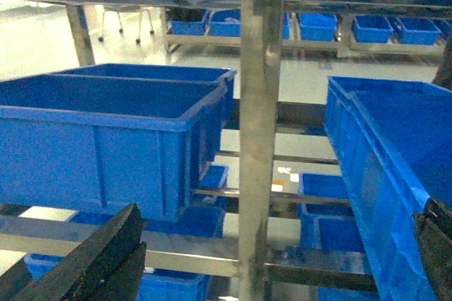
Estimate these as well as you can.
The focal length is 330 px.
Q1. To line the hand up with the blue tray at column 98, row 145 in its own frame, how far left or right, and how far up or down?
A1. left 9.1 inches and down 7.1 inches

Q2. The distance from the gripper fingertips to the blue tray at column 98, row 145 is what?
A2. 17.7 inches

